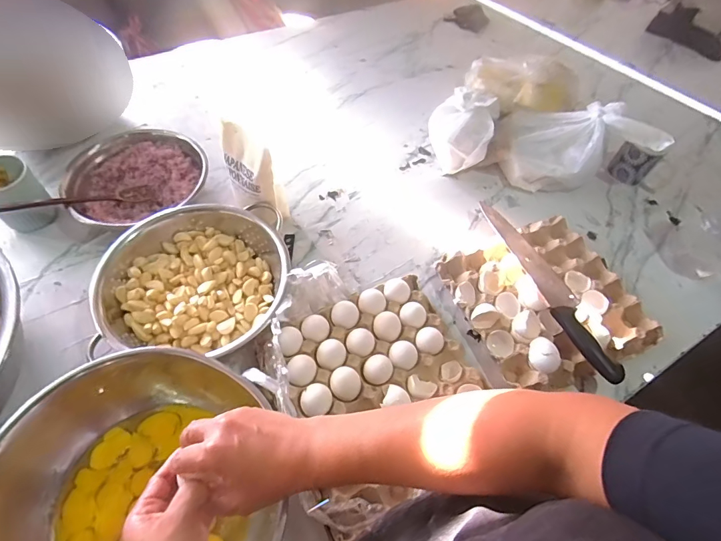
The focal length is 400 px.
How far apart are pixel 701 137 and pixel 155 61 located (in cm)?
137.2

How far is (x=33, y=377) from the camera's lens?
1.922 ft

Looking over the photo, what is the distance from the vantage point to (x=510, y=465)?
28.6 centimetres

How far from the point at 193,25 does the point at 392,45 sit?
1214mm

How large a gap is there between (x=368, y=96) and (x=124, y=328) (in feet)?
2.62

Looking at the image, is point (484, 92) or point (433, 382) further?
point (484, 92)

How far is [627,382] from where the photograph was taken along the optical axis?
2.056ft

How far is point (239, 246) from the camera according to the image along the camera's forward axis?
676mm

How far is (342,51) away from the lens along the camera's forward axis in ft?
3.68

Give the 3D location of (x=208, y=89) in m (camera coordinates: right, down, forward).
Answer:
(-0.382, -0.454, 1.016)

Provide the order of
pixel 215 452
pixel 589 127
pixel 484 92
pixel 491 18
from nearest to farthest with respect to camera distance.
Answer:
pixel 215 452 → pixel 589 127 → pixel 484 92 → pixel 491 18

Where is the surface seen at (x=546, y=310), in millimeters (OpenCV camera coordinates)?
(290, 62, 630)

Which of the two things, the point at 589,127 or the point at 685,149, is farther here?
the point at 685,149

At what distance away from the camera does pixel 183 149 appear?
79.3cm

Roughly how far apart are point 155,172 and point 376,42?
71.7 centimetres

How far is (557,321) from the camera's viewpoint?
0.62 metres

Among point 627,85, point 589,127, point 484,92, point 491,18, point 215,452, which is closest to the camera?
point 215,452

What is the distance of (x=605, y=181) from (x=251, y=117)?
803mm

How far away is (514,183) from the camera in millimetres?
827

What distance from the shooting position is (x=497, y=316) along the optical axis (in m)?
0.63

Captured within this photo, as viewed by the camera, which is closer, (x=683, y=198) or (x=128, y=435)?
(x=128, y=435)

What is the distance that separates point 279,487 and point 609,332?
1.811 ft

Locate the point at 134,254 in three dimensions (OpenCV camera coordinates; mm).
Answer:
(-357, -25, 638)
